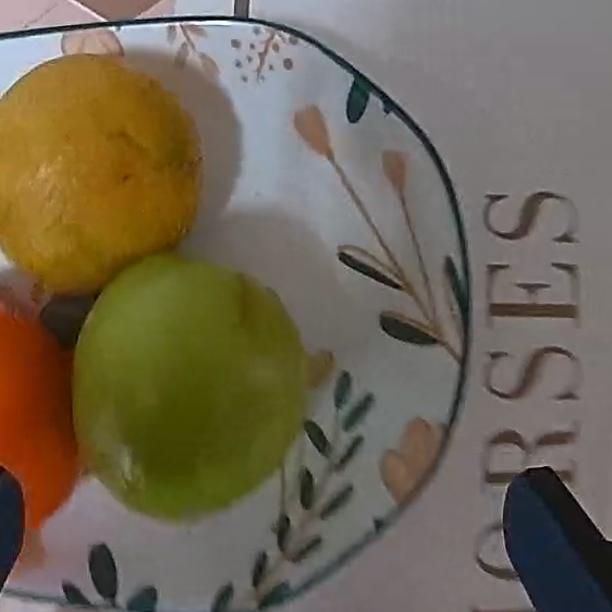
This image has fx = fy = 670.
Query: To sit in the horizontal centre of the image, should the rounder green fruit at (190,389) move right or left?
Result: right
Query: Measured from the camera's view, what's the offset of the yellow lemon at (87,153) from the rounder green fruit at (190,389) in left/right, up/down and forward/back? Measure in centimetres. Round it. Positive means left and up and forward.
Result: (+2, +5, +1)
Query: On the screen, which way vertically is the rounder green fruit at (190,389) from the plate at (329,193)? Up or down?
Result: down
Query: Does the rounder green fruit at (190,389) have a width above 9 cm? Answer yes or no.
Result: No
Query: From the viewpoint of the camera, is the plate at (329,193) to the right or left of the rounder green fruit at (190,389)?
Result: right
